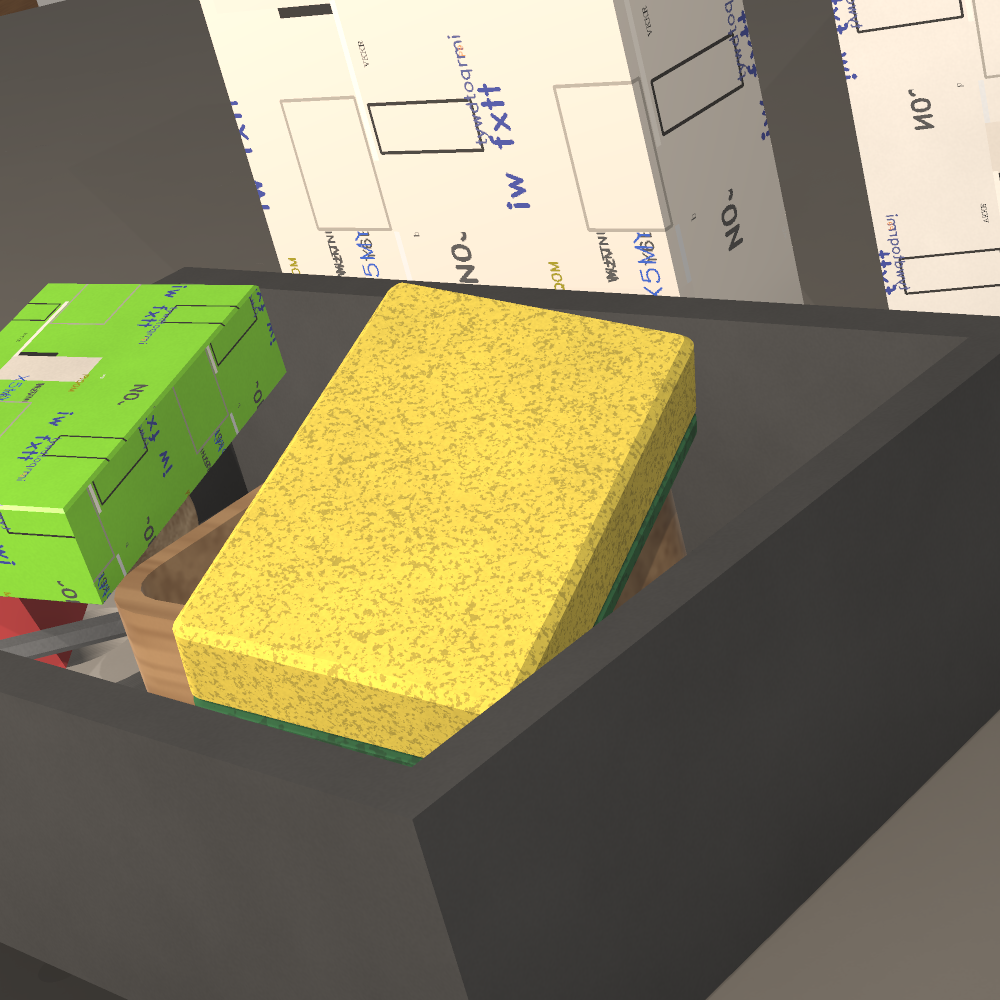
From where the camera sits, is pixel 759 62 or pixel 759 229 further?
pixel 759 62

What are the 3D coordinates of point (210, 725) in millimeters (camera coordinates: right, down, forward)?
(-52, 41, 393)

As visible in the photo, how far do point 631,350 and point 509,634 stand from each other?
83mm

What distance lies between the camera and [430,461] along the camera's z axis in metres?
0.448

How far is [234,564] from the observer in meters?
0.433

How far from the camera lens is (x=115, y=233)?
1.047 meters

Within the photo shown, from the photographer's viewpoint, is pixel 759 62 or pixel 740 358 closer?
pixel 740 358

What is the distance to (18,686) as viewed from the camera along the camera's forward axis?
42.8cm

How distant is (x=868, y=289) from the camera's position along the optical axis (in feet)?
2.388

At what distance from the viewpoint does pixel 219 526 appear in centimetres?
53.6

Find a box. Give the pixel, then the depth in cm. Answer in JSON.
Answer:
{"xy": [117, 422], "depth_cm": 52.6}

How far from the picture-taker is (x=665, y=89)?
2.002 feet

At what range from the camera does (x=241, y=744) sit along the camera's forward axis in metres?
0.384

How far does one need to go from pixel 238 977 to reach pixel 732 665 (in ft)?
0.366

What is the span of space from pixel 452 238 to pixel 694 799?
1.007 ft

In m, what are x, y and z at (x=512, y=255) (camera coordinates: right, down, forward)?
(0.004, -0.074, 0.657)

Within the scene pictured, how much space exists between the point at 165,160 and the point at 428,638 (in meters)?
0.794

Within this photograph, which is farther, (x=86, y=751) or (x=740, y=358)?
(x=740, y=358)
